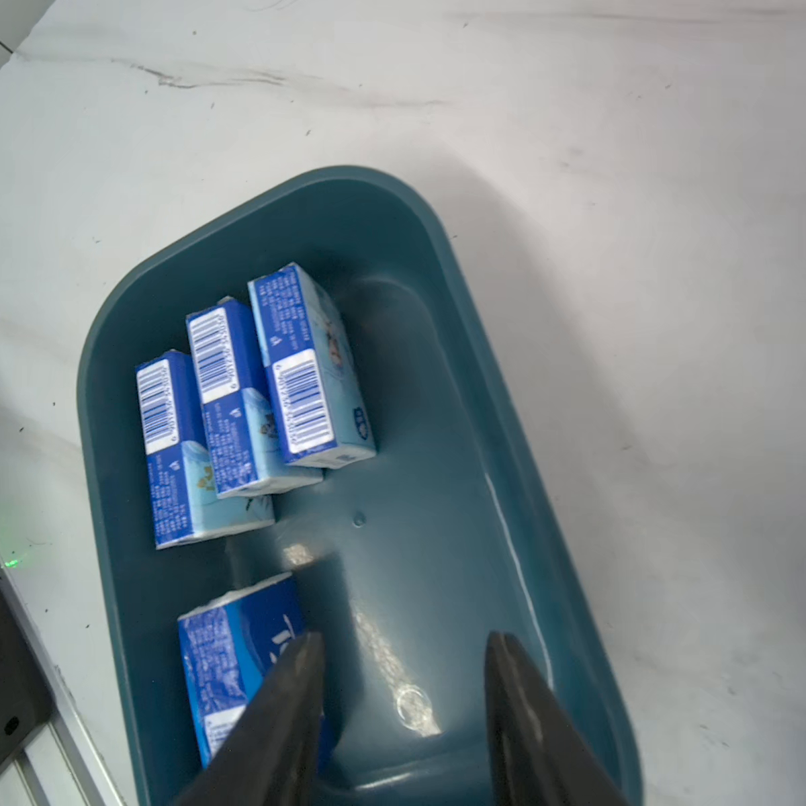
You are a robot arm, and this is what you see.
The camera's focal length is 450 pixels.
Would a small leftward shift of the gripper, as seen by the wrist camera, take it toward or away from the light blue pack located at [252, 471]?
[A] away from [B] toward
B
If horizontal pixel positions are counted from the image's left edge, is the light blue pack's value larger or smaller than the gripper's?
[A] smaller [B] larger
A
